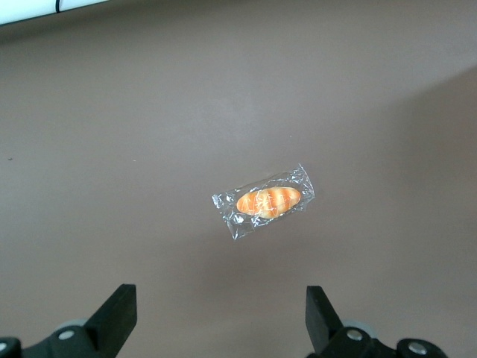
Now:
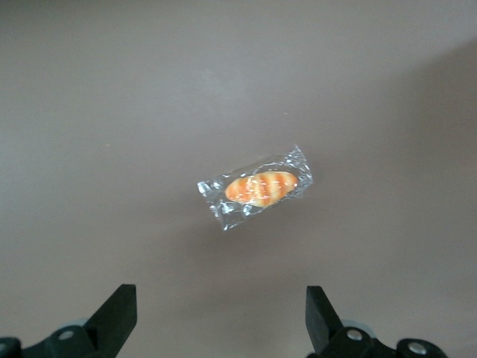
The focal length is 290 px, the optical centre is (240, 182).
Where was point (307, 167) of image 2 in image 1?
[310, 183]
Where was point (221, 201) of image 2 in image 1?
[232, 212]
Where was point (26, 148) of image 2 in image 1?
[65, 162]
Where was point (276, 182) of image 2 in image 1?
[282, 195]
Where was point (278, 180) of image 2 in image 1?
[283, 194]
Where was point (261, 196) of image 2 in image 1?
[269, 208]
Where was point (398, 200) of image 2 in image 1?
[393, 215]
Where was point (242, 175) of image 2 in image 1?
[252, 190]
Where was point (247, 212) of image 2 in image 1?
[256, 223]
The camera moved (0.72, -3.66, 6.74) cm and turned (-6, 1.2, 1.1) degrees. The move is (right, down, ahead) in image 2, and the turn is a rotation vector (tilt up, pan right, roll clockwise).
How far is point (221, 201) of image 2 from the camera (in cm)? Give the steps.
Match in image 1: (232, 212)
Lens distortion: small
Corrected for the turn = (232, 212) rotated by (6, -1.2, -1.1) degrees = (226, 182)
Disparity in y = 182 − 201 = -19 px
Pixels from centre = 182 − 182 = 0 px
Depth = (focal length × move down − pixels from centre × move ahead) ÷ disparity = (290 × (-3.66) − 0 × 6.74) ÷ (-19) = (-1061.4 − 0) ÷ (-19) = -1061.4 ÷ (-19) = 55.9 cm
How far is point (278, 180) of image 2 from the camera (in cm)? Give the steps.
Match in image 1: (283, 194)
Lens distortion: small
Corrected for the turn = (283, 194) rotated by (6, -1.2, -1.1) degrees = (277, 163)
Disparity in y = 163 − 180 = -17 px
Pixels from centre = 163 − 182 = -19 px
Depth = (focal length × move down − pixels from centre × move ahead) ÷ disparity = (290 × (-3.66) − (-19) × 6.74) ÷ (-17) = (-1061.4 − (-128.06)) ÷ (-17) = -933.34 ÷ (-17) = 54.9 cm
